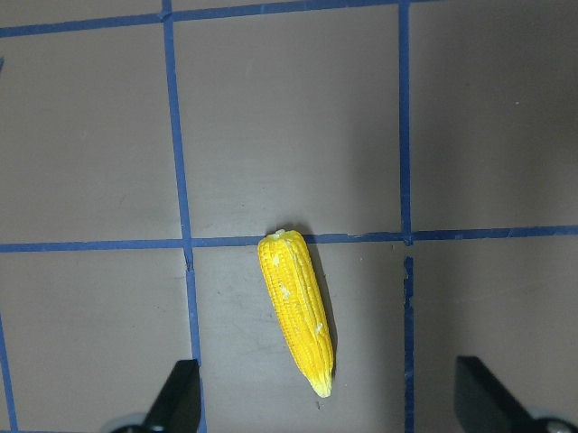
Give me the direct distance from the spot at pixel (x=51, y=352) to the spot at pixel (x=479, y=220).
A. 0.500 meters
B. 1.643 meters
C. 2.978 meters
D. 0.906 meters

A

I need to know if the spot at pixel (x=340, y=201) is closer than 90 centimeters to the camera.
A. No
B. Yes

B

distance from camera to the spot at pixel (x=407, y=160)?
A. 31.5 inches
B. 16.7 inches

B

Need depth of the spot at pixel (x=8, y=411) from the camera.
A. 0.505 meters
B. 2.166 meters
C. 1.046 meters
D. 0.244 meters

A

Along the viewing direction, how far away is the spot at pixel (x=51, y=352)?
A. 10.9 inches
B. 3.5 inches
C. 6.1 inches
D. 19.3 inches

D

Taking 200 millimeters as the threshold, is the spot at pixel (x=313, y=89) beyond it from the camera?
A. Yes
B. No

A

